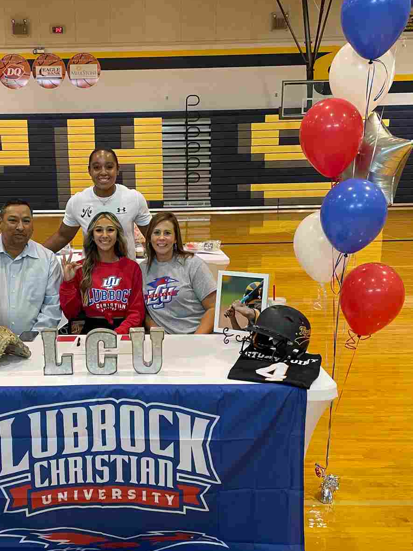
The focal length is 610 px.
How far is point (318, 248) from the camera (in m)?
3.178
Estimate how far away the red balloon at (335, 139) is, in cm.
283.2
